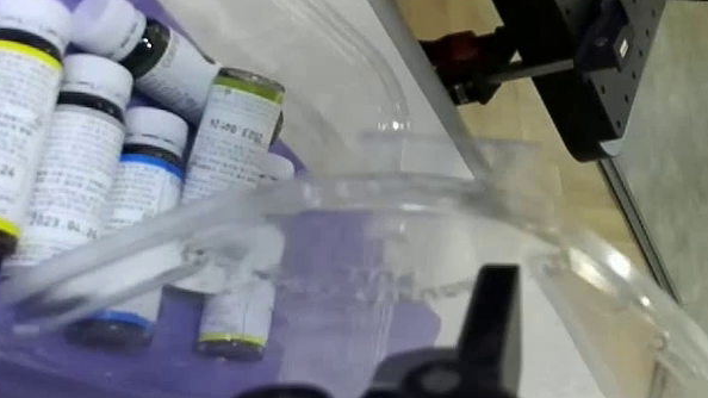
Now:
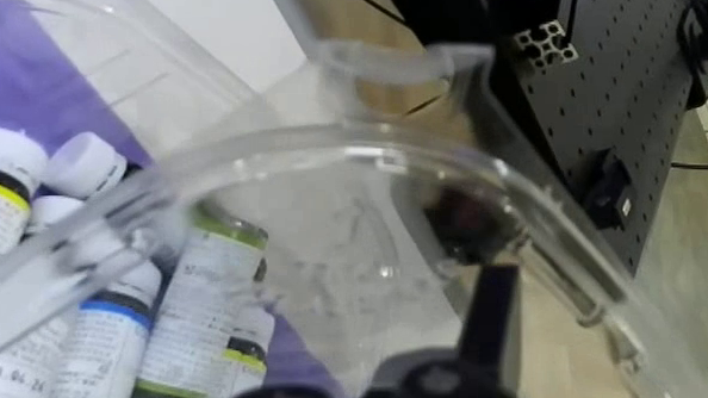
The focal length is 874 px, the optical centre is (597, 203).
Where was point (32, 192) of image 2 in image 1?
[62, 51]
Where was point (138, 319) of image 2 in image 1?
[172, 170]
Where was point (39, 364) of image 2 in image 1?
[90, 213]
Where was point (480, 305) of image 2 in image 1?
on the gripper
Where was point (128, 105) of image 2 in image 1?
out of view
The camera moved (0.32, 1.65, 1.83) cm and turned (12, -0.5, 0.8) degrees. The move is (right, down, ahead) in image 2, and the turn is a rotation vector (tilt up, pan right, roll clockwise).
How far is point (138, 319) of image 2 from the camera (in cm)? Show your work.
In image 1: (172, 170)
Lens distortion: small
Without the rotation = (172, 170) rotated by (-12, 0.5, -0.8) degrees = (176, 360)
Disparity in y = 360 − 319 = 41 px
Pixels from centre = 360 − 203 = 157 px
Depth = (focal length × move down − pixels from centre × move ahead) / disparity = (874 × 1.65 − 157 × 1.83) / 41 = (1442.1 − 287.31) / 41 = 1154.79 / 41 = 28.2 cm
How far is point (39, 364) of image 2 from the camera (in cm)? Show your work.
In image 1: (90, 213)
Lens distortion: small
Without the rotation = (90, 213) rotated by (-12, 0.5, -0.8) degrees = (89, 406)
Disparity in x = 89 − 39 = 50 px
Pixels from centre = 89 − 597 = -508 px
Depth = (focal length × move right − pixels from centre × move ahead) / disparity = (874 × 0.32 − (-508) × 1.83) / 50 = (279.68 − (-929.64)) / 50 = 1209.32 / 50 = 24.2 cm
